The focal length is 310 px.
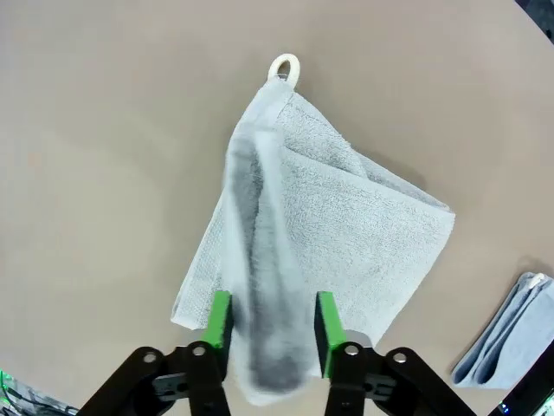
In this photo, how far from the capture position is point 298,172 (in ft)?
0.594

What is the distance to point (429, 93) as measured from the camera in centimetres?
19.5

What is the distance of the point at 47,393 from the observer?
27.0 cm

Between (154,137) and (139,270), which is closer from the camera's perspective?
(154,137)

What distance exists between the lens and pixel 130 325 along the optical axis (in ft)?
0.785

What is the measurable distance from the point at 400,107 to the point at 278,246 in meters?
0.127

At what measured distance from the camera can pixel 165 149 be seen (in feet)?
0.628

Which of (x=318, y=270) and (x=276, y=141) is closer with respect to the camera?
(x=276, y=141)

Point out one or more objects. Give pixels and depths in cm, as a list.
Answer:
- blue towel (511, 338): 28.8 cm
- cream towel (346, 217): 19.1 cm

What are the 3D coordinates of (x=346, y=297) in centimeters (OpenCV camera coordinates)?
(4.8, 5.8, 21.3)

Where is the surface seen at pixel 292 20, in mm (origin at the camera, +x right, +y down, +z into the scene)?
(9, -122, 170)

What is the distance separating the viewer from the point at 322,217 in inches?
7.51

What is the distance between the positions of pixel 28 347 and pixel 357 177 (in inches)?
14.48

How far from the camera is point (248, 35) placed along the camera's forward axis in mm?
171

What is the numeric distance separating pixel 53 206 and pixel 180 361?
180 mm

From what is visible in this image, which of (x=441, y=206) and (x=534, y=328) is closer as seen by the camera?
(x=441, y=206)

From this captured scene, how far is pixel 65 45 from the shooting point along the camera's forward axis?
155 millimetres

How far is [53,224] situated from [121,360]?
5.73 inches
